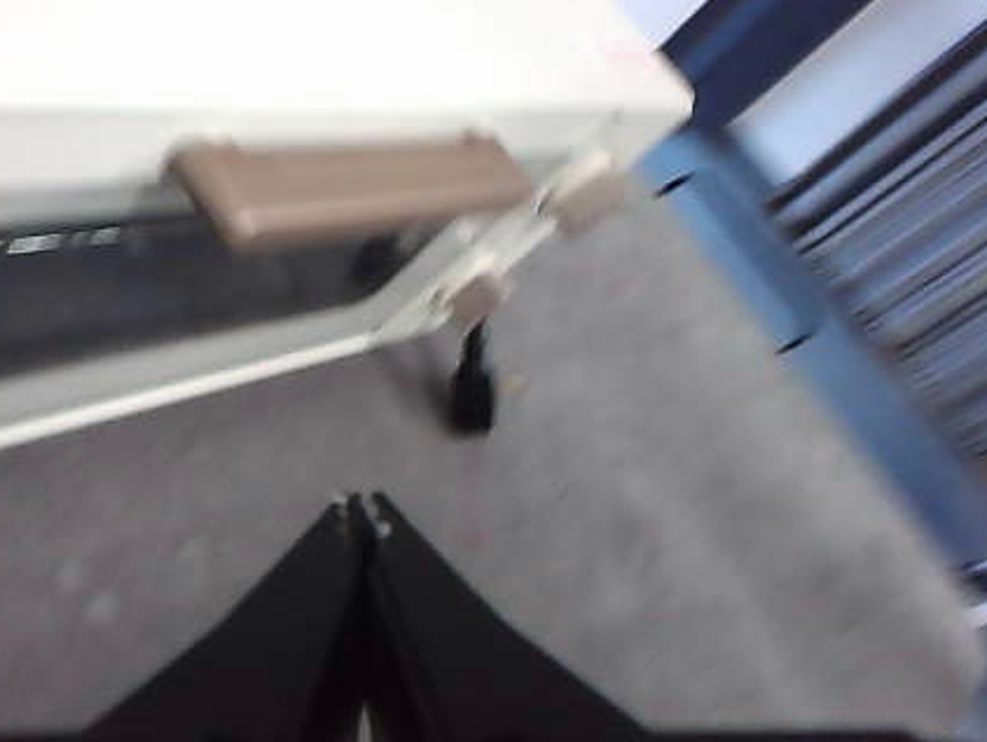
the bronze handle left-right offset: left by 0.5 centimeters
